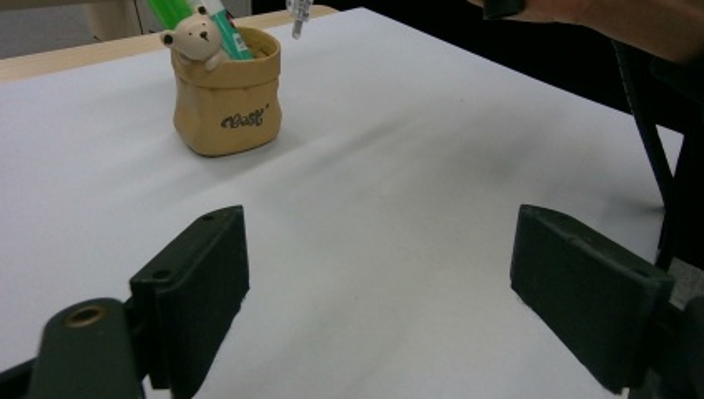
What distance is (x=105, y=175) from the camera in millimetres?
253

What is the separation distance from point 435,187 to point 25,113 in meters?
0.340

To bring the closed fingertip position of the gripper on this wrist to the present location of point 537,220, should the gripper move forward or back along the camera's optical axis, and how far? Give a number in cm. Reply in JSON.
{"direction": "back", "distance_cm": 2.5}

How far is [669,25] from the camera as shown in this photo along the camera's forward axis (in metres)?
0.236

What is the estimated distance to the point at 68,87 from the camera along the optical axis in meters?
0.325

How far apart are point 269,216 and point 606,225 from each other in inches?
10.76

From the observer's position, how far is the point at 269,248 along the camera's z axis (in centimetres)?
22.8

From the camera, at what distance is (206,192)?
0.256m

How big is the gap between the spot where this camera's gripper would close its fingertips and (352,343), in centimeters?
10.6

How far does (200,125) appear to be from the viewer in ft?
0.857

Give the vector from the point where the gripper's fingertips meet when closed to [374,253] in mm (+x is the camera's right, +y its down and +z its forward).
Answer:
(5, 29, 126)

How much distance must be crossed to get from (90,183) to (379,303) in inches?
8.30

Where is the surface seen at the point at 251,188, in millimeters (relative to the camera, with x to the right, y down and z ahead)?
(-72, -7, 264)

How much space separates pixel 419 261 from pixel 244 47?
0.668 feet

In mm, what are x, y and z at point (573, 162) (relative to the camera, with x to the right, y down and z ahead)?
(226, -37, 361)

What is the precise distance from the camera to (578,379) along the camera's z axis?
0.640 ft

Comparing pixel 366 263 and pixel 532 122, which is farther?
pixel 532 122

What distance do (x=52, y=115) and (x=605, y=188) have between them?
1.606ft

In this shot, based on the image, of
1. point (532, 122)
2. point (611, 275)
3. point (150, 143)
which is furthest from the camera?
point (532, 122)

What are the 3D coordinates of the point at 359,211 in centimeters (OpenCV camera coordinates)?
(0.7, 1.0, 26.4)

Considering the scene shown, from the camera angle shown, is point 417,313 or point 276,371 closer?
point 276,371

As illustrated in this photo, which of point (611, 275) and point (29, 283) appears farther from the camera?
point (29, 283)

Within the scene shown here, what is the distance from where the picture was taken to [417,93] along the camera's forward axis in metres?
0.419

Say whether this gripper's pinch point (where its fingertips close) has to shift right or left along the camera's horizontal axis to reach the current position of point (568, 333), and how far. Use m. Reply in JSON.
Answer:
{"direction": "right", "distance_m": 0.038}

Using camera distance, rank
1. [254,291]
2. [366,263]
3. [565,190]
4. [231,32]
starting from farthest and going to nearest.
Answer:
[565,190] → [231,32] → [366,263] → [254,291]

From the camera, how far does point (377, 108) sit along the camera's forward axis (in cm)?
37.9

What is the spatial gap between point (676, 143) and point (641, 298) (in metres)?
0.489
